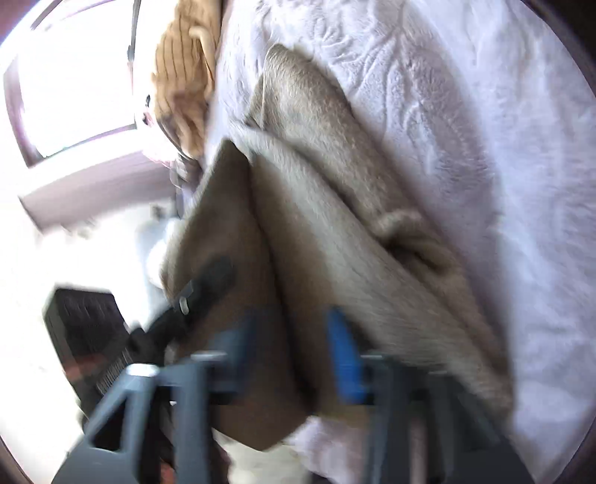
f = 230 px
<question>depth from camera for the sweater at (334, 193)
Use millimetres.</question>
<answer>98 millimetres</answer>
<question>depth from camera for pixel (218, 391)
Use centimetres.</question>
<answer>6 centimetres</answer>
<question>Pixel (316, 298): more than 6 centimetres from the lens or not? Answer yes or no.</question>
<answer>Yes</answer>
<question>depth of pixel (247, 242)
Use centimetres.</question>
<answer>14 centimetres</answer>
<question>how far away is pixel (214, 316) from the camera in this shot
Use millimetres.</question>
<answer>120 millimetres</answer>
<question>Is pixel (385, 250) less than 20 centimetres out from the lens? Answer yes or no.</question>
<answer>Yes</answer>
